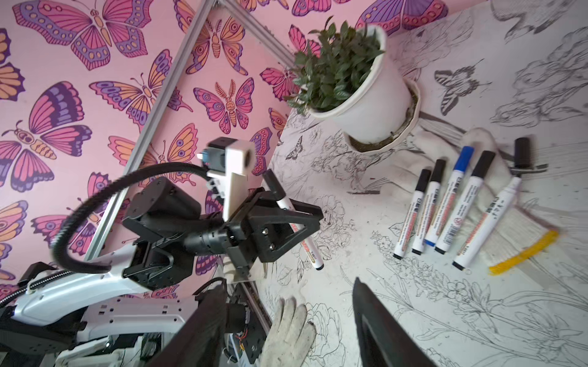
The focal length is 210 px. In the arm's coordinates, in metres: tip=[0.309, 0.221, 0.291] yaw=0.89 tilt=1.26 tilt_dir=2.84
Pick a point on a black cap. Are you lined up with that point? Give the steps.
Black cap: pixel (522, 152)
Spot straight below the gripper: (468, 326)
Offset right in the image ≈ 0.127 m
Offset up in the image ≈ 0.161 m
Image right, in the arm's axes = (cos(yaw), sin(yaw)) = (cos(0.89), sin(0.89)) = (0.629, 0.777)
Image up, in the arm's axes = (-sin(yaw), cos(yaw)) = (-0.777, 0.629)
Move = offset right · image right + offset up · image up = 0.127 · (0.629, 0.777) + 0.161 · (-0.777, 0.629) = (-0.045, 0.200) m
Target = tip + move = (0.309, 0.221) + (-0.045, 0.200) = (0.264, 0.421) m
Length of the move = √((-0.045)² + 0.200²) = 0.205 m
Lined up (within 0.02 m)? 0.205 ≥ 0.02, so no
